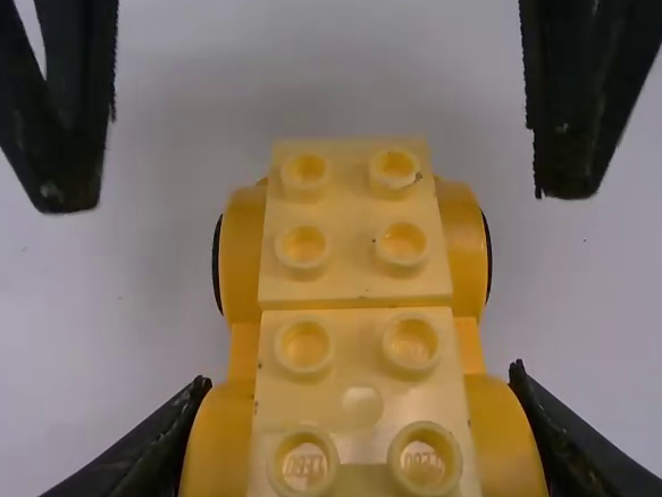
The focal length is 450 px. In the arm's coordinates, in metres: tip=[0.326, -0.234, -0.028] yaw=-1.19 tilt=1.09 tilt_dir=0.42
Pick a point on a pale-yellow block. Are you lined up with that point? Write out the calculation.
Pale-yellow block: at (362, 416)
Where the gripper would land if lowered vertically: (348, 403)
Gap right in the picture ≈ 0.004 m
Gap up in the picture ≈ -0.010 m
Picture right, in the arm's axes = (cos(yaw), sin(yaw)) = (cos(-1.19), sin(-1.19)) = (0.372, -0.928)
Picture up, in the arm's axes = (-sin(yaw), cos(yaw)) = (0.928, 0.372)
Move = gap right · picture right + gap up · picture up = 0.004 · (0.372, -0.928) + (-0.010) · (0.928, 0.372) = (-0.008, -0.007) m
Target = tip + move = (0.326, -0.234) + (-0.008, -0.007) = (0.318, -0.241) m
Length of the move = √((-0.008)² + (-0.007)²) = 0.011 m
Lined up (within 0.02 m)? 0.011 < 0.02, so yes
